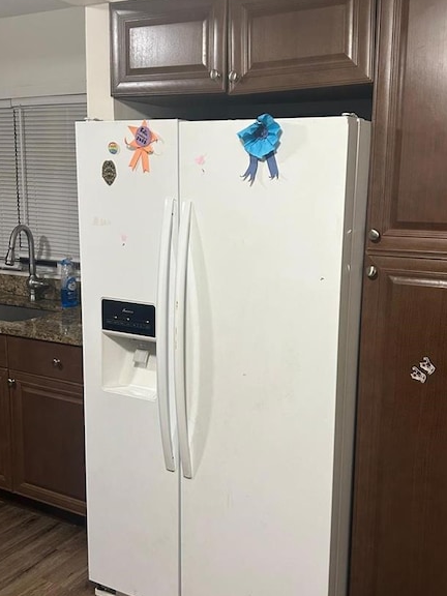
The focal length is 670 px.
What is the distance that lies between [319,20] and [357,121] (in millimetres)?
365

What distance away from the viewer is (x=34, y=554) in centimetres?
288

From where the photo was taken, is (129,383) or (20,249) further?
(20,249)

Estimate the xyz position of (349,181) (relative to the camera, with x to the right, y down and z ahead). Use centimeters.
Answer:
(35, -32, 185)

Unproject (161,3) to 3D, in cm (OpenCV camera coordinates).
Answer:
(-21, -99, 223)

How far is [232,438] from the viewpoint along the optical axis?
213 centimetres

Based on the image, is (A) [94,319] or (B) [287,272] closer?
(B) [287,272]

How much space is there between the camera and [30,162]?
3646 millimetres

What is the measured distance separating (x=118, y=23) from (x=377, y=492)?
1.81 m

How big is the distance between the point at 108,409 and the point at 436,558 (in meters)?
1.18

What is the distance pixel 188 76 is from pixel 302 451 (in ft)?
4.18

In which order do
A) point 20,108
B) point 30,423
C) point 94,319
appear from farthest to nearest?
point 20,108 → point 30,423 → point 94,319

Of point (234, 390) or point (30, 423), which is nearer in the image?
point (234, 390)

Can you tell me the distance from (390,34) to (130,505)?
1.76 meters

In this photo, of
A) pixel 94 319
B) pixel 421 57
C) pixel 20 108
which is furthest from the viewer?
pixel 20 108

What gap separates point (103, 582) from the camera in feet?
8.23

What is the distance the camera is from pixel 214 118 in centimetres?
268

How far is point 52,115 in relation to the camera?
3.51 metres

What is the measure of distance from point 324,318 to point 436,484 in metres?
0.61

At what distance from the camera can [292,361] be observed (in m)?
1.99

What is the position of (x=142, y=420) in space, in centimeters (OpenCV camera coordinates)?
(-28, 42, 230)

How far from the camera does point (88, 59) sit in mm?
2493

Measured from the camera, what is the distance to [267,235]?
197cm
